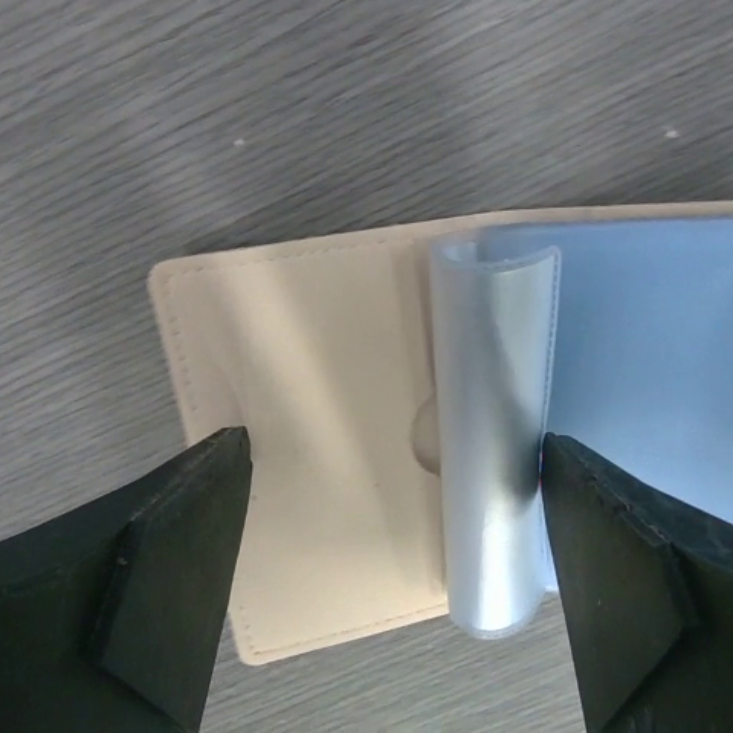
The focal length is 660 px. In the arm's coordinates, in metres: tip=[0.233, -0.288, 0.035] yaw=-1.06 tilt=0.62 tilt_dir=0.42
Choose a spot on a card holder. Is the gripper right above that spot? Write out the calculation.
Card holder: at (293, 384)
Spot straight below the gripper: (386, 418)
Offset right in the image ≈ -0.023 m
Offset up in the image ≈ 0.010 m
Image right, in the arm's axes = (cos(yaw), sin(yaw)) = (cos(-1.06), sin(-1.06)) = (0.489, -0.872)
Image up, in the arm's axes = (-sin(yaw), cos(yaw)) = (0.872, 0.489)
Move = offset right * image right + offset up * image up = -0.023 * (0.489, -0.872) + 0.010 * (0.872, 0.489) = (-0.003, 0.025) m
Goal = tip + move = (0.233, -0.288) + (-0.003, 0.025) = (0.230, -0.263) m
Distance to move = sqrt((-0.003)^2 + 0.025^2) = 0.025 m
Lined up (within 0.02 m)? 0.025 >= 0.02, so no
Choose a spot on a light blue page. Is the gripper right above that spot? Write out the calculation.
Light blue page: at (691, 368)
Spot straight below the gripper: (386, 418)
Offset right in the image ≈ 0.062 m
Offset up in the image ≈ 0.020 m
Image right, in the arm's axes = (cos(yaw), sin(yaw)) = (cos(-1.06), sin(-1.06)) = (0.489, -0.872)
Image up, in the arm's axes = (-sin(yaw), cos(yaw)) = (0.872, 0.489)
Move = offset right * image right + offset up * image up = 0.062 * (0.489, -0.872) + 0.020 * (0.872, 0.489) = (0.048, -0.044) m
Goal = tip + move = (0.233, -0.288) + (0.048, -0.044) = (0.281, -0.332) m
Distance to move = sqrt(0.048^2 + (-0.044)^2) = 0.065 m
Lined up (within 0.02 m)? 0.065 >= 0.02, so no
